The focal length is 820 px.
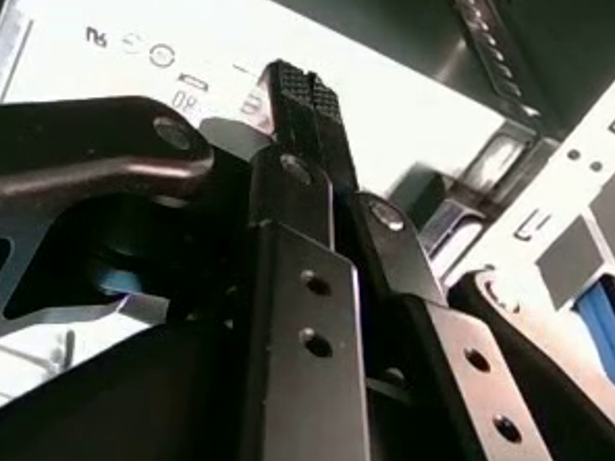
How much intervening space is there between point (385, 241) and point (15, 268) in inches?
2.09

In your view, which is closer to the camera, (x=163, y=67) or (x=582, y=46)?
(x=163, y=67)

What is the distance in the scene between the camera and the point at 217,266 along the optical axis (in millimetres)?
116

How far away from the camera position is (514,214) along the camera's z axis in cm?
22.0

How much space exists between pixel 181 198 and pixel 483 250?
5.21 inches

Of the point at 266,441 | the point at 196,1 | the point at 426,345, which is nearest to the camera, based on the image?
the point at 266,441

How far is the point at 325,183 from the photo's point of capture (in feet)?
0.416

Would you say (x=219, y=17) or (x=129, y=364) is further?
(x=219, y=17)

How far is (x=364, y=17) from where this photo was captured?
8.71 inches

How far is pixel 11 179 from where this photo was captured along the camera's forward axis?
8.8 centimetres

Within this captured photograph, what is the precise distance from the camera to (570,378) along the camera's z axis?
0.358 feet

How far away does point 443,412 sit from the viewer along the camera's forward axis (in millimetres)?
90

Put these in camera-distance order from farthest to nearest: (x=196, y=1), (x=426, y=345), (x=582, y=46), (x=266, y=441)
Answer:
(x=582, y=46) → (x=196, y=1) → (x=426, y=345) → (x=266, y=441)

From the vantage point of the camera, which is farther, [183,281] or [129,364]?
[183,281]

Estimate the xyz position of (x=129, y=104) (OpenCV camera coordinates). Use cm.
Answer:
(-2.5, -1.8, 11.4)

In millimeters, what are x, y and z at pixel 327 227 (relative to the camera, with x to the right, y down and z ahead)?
(3, -1, 116)

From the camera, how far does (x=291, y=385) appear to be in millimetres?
77

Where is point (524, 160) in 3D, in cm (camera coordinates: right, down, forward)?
(5.7, -1.9, 22.3)

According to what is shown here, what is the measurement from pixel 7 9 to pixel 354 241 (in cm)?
12.3

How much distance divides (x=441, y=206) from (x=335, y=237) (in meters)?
0.103

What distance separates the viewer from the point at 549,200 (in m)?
0.217

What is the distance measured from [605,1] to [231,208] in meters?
0.161
